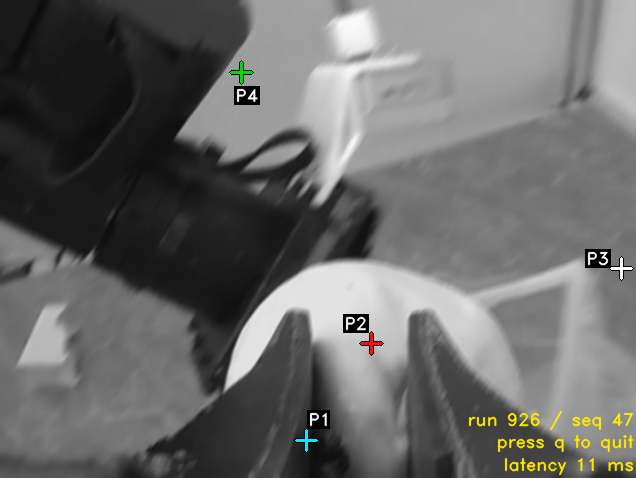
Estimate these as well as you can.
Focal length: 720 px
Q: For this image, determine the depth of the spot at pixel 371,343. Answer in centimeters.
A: 13.5
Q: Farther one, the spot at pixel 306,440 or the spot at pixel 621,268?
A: spot at pixel 621,268
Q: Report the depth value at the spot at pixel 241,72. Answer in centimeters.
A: 75.3
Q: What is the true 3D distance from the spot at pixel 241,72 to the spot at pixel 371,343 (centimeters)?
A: 65.3
